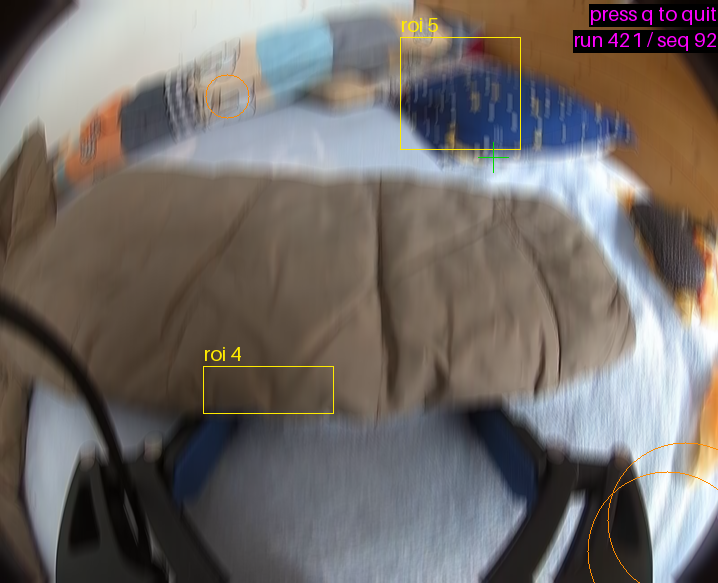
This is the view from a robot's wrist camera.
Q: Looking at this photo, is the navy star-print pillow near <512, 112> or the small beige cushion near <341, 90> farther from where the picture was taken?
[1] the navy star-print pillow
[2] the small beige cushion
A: 2
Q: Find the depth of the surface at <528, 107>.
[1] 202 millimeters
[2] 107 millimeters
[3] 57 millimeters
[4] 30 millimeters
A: 1
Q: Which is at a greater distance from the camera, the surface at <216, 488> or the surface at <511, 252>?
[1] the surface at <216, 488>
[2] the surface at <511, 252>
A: 2
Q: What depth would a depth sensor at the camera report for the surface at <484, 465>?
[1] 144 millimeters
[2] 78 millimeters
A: 2
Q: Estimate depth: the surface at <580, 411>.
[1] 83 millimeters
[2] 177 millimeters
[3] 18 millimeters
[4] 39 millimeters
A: 1
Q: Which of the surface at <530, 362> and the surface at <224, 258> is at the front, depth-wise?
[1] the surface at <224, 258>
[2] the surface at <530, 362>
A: 2
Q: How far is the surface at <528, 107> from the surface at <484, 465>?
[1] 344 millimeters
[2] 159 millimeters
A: 1
